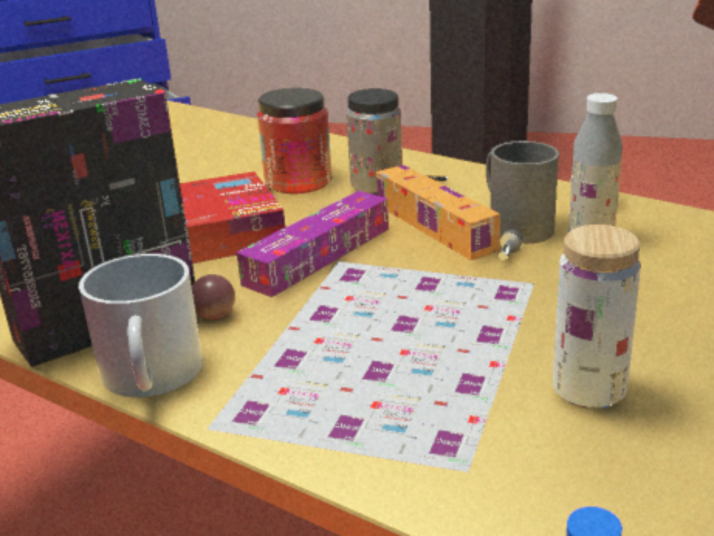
- closer one? the jar at pixel 372,135 / the surface at 341,281
- the surface at 341,281
- Give the depth of the mug at pixel 524,188 relative to the camera. Roughly is fine.
- around 94 cm
- For the surface at 363,437 and the ball at pixel 212,296, whose distance to the camera is larger?
- the ball at pixel 212,296
- Check: the surface at 0,188 nearer than 140 cm to camera?
- yes
- The surface at 75,143 is less than 140 cm from camera, true?
- yes
- Find how much deeper the surface at 6,426 is than the surface at 406,316 in this image. Roughly is fine.
- around 97 cm
- Check: the surface at 491,307 nearer than 100 cm to camera?
- yes
- What's the straight distance from the mug at pixel 524,188 over to the ball at pixel 212,296? Roughly is fine.
- around 35 cm
